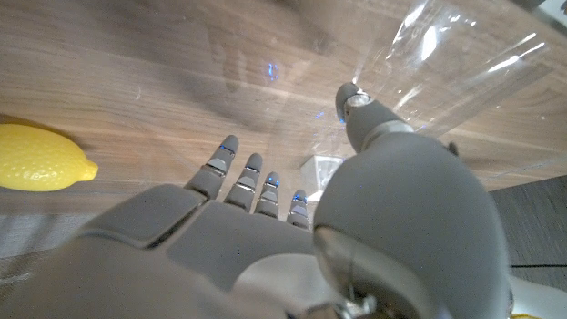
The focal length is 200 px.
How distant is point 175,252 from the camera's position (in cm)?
5.5

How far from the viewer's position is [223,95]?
18.9cm

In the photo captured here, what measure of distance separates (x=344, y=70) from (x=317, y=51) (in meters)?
0.034

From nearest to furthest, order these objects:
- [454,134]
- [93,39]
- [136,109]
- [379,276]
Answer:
[379,276] → [93,39] → [136,109] → [454,134]

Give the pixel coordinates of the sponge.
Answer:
(33,159)

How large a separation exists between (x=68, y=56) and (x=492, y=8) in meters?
0.292

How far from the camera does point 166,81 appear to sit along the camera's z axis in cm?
16.8

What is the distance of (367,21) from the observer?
0.140m

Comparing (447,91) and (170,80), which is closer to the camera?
(170,80)

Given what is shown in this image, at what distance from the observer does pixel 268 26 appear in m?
0.136

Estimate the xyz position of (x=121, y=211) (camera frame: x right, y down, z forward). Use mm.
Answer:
(-49, 15, 60)

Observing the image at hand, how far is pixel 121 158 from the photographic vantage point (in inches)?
11.23

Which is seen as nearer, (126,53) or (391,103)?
(126,53)

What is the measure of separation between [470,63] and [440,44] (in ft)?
0.155

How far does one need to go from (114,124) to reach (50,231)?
57.9cm

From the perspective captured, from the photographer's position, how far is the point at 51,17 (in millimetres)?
118

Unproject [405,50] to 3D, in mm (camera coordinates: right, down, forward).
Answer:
(97, -80, 164)

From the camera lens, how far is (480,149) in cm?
37.4

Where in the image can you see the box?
(321, 170)
